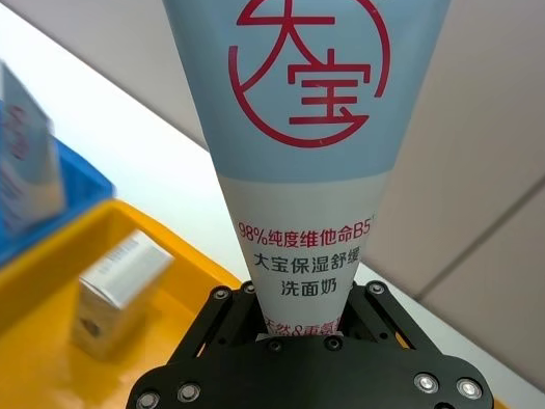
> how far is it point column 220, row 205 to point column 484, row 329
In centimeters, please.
36.1
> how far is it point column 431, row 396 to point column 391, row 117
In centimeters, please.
7.1
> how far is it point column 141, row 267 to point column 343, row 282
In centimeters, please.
20.2
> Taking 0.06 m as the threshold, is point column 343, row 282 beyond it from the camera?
Yes.
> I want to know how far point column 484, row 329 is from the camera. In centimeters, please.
49.3
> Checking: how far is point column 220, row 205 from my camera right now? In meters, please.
0.515
